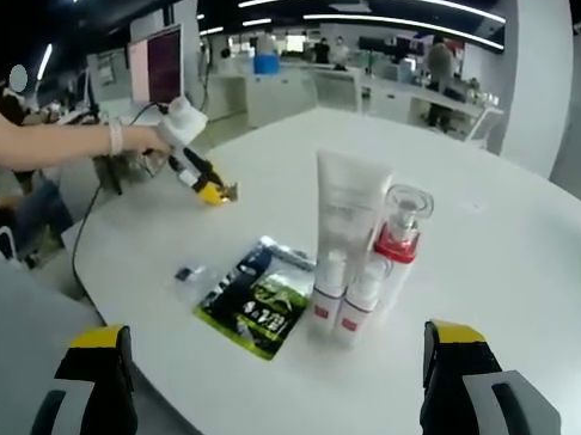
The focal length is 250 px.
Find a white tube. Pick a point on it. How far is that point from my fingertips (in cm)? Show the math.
Where the fingertips would meet: at (297, 321), depth ≈ 12.8 cm
White tube: at (354, 185), depth ≈ 18.7 cm
Ahead = object depth - fingertip depth = 18.7 - 12.8 = 5.9 cm
Right of the fingertips ≈ 4.8 cm
Down from the fingertips ≈ -8.0 cm
Total distance = √(ahead² + right² + down²) = √(5.9² + 4.8² + (-8.0)²) = 11.0 cm
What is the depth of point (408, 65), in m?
3.026
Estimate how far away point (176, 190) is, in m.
0.523
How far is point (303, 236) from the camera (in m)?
0.395
